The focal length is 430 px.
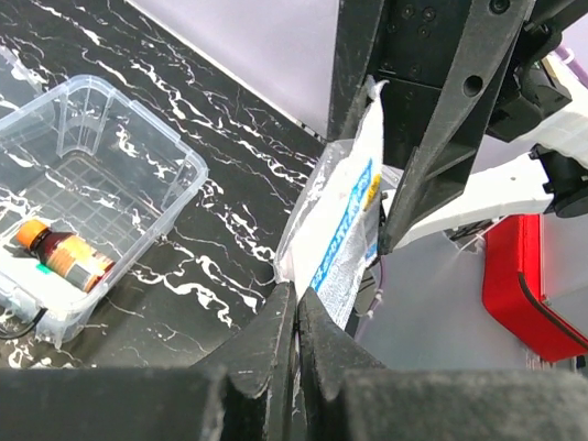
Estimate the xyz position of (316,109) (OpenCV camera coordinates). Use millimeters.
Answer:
(41, -201, 792)

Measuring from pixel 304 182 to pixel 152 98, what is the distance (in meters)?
0.26

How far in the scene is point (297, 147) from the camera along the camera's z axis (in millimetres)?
743

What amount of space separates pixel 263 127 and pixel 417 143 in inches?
20.21

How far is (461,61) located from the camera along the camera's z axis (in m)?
0.18

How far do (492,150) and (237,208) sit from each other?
483 mm

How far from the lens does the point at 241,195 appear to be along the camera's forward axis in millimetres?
633

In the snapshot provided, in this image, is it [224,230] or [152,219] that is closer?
[152,219]

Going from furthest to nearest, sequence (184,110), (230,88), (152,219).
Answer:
1. (230,88)
2. (184,110)
3. (152,219)

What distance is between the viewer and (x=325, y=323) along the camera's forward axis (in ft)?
0.34

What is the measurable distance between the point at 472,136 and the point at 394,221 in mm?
65

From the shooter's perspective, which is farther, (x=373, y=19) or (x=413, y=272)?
(x=413, y=272)

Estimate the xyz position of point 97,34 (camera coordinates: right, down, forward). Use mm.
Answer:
(-285, -270, 638)

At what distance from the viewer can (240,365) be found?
0.08m

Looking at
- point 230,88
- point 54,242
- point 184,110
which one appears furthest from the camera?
point 230,88

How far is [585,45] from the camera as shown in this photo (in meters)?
0.63

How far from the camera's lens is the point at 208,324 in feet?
1.68

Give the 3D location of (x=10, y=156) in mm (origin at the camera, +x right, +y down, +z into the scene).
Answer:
(-273, -61, 419)

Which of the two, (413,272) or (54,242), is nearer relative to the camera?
(54,242)

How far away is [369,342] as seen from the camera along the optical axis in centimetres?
62.1

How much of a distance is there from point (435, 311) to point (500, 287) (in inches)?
5.93

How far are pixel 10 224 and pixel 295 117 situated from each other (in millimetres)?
491

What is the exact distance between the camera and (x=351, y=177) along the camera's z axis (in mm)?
160
